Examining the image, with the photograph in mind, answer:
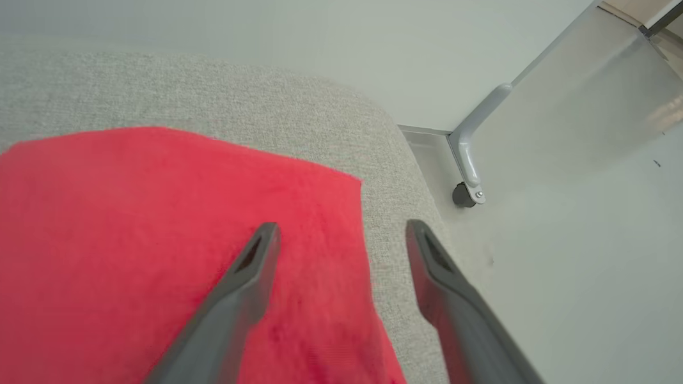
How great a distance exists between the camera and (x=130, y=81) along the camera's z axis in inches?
8.41

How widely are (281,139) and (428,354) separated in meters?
0.180

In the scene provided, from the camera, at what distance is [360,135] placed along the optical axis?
28.4 cm

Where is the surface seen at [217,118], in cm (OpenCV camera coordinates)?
(-9.0, -5.3, 22.6)

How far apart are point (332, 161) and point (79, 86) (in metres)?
0.178

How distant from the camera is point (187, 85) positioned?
0.234 m

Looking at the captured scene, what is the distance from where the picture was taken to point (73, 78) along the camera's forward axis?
196 mm

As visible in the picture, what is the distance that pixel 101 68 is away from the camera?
0.210 meters

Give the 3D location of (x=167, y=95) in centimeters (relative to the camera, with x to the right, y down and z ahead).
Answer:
(-12.4, -6.9, 21.9)

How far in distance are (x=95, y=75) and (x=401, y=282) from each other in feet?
0.820

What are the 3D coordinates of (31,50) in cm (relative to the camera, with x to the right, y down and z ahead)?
(-21.0, -9.7, 19.8)

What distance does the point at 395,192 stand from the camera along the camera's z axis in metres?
0.256

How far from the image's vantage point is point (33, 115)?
169 mm

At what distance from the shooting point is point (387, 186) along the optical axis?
0.256 meters

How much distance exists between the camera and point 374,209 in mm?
231
